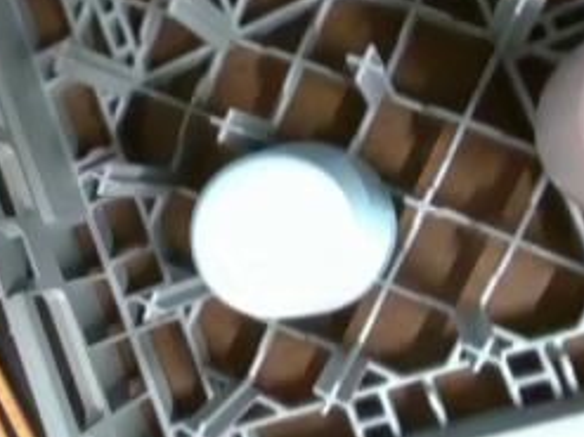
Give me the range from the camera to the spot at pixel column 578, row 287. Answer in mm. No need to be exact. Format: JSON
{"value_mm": 359}

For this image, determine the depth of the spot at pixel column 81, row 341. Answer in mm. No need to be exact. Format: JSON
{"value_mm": 333}

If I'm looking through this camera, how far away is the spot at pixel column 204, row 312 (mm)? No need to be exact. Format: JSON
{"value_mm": 385}

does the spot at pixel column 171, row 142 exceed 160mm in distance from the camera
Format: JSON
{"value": true}

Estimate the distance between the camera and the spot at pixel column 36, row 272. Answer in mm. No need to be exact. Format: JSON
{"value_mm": 316}

